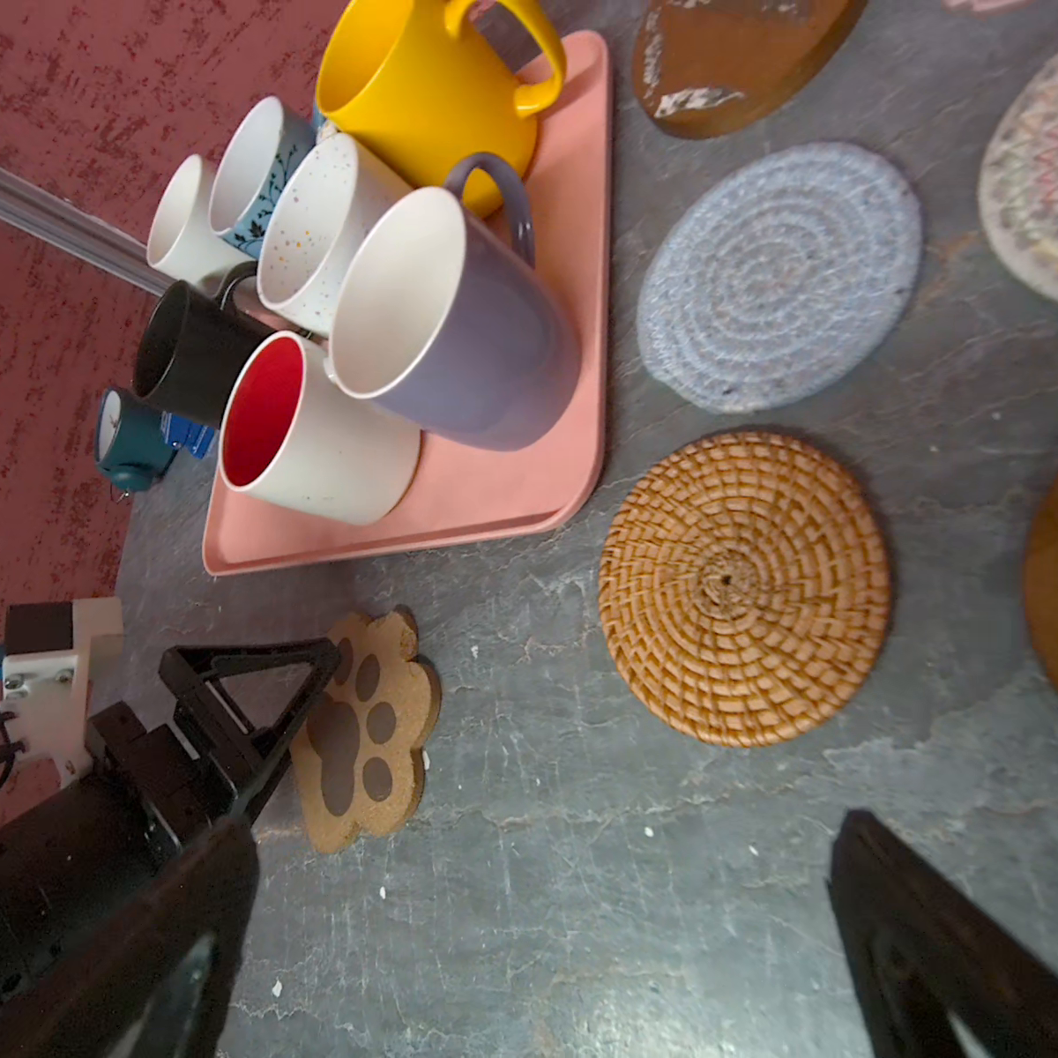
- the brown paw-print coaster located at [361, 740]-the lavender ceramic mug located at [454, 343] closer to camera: The lavender ceramic mug
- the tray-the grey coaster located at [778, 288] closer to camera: The grey coaster
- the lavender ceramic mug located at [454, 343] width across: 10.8 centimetres
